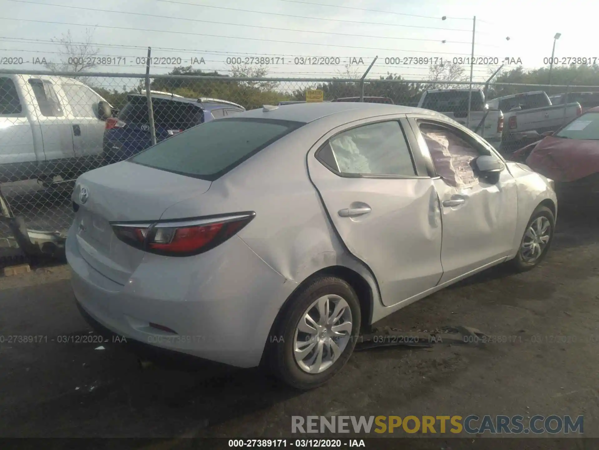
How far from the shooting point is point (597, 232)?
6254 mm

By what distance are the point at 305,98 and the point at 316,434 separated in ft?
19.1

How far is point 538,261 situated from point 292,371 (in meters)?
3.33

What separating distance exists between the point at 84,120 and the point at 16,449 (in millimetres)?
6792

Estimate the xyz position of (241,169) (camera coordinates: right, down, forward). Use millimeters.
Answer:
(-319, -300, 2615)

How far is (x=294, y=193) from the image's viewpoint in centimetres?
263

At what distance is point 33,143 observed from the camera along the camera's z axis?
7.33m

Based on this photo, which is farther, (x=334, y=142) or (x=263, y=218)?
(x=334, y=142)

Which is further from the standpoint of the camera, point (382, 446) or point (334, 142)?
point (334, 142)

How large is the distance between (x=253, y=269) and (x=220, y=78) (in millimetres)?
3746

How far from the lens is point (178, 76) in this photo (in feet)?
17.9

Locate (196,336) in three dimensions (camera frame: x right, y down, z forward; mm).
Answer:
(-516, 556, 2391)

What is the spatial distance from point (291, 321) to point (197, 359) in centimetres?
53

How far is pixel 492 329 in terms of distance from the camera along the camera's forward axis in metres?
3.70

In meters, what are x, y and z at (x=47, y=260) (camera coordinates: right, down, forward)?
(-2.65, 0.38, 5.06)

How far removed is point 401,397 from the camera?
288 centimetres

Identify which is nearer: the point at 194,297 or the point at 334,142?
the point at 194,297

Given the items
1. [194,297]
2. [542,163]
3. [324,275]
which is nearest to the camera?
[194,297]

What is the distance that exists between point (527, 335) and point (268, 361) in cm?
210

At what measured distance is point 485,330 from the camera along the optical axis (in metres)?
3.69

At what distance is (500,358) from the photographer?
10.8 feet

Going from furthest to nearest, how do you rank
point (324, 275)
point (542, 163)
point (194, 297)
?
point (542, 163) > point (324, 275) > point (194, 297)

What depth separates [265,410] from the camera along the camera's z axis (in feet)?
8.99
